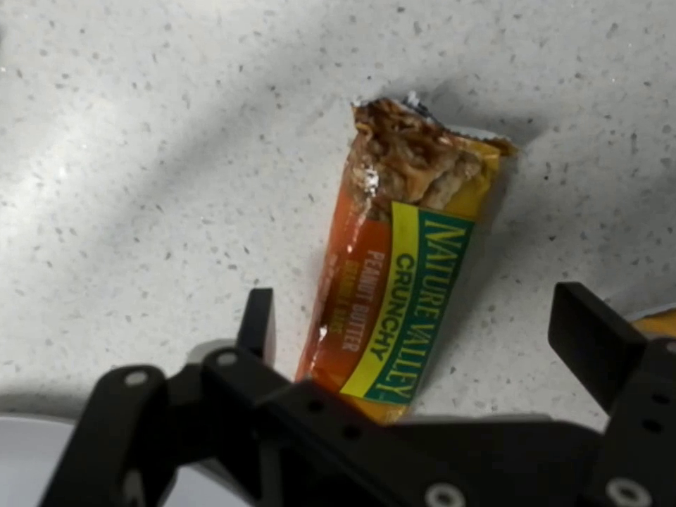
Which one is closer to the lens, the spot at [492, 318] or the spot at [168, 400], in this image? Use a full sentence. -> Comparing the spot at [492, 318] with the spot at [168, 400], the nearer to the camera is the spot at [168, 400].
At what distance from the camera does the spot at [307, 385] appear? Use a full sentence. -> As far as I can tell, the spot at [307, 385] is 10 cm from the camera.
What distance is the spot at [61, 181] from the camera at? Use a full sentence. -> The estimated depth of the spot at [61, 181] from the camera is 18 cm.
What is the depth value of the spot at [445, 41]? Use a full sentence. -> From the lens, the spot at [445, 41] is about 16 cm away.
